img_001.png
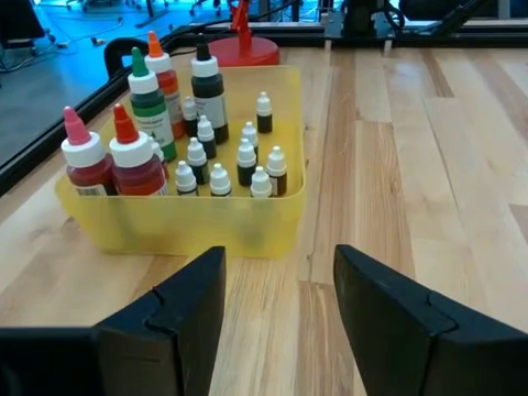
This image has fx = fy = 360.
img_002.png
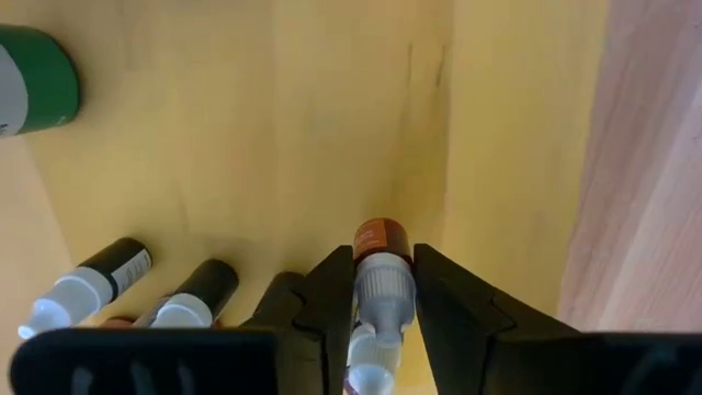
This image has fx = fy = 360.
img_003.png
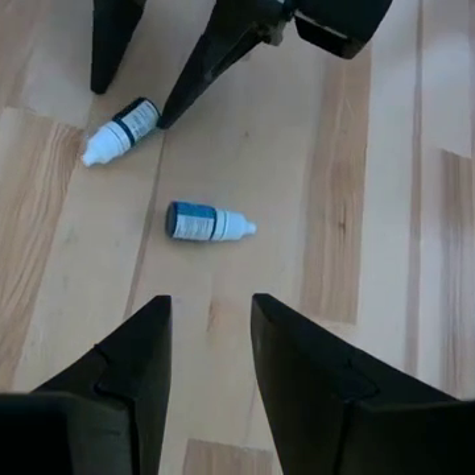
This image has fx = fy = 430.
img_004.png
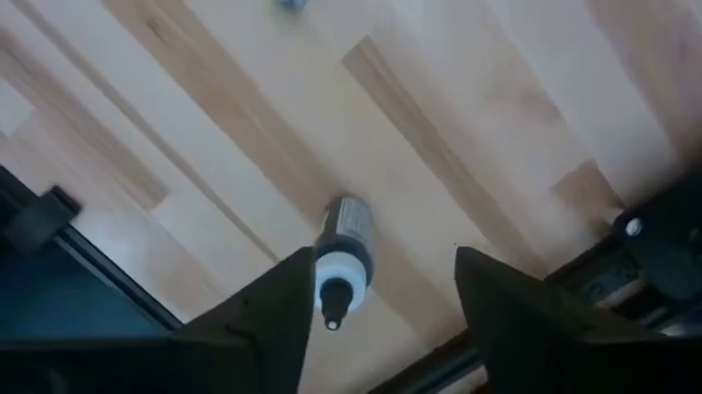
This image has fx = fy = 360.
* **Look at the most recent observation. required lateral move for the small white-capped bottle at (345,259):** left
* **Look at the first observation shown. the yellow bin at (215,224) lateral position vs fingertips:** 36 mm to the left
